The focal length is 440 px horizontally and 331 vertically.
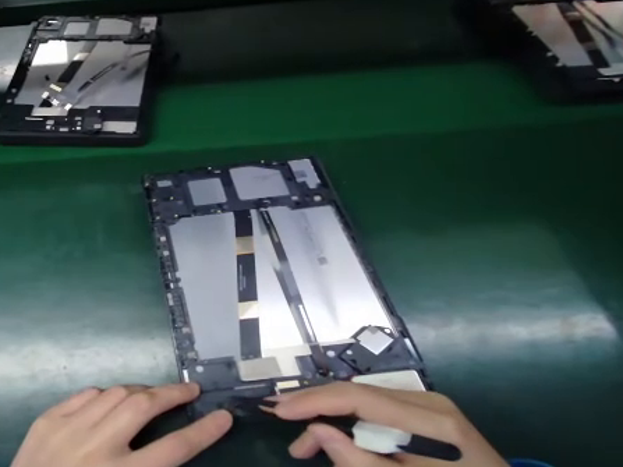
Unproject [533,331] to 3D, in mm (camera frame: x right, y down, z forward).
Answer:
(145, 89, 403)

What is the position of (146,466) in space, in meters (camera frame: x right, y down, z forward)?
(-0.084, 0.160, 0.233)

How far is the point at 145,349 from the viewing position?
12.60 inches

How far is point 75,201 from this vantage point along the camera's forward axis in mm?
360

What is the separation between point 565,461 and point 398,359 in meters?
0.135

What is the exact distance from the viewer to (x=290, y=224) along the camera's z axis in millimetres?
369

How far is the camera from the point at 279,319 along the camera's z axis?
33.3 centimetres

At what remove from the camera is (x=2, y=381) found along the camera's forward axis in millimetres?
280

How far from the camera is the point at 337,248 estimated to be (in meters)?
0.370

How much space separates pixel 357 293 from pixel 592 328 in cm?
17.1

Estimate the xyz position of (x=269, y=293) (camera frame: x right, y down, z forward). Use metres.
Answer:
(-0.031, 0.058, 0.340)

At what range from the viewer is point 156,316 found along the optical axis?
33.5 cm

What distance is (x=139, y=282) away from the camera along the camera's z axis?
0.344 m

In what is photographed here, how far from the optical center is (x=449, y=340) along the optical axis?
38.0 centimetres

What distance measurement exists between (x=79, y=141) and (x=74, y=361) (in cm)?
25.7

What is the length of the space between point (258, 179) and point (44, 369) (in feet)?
0.848
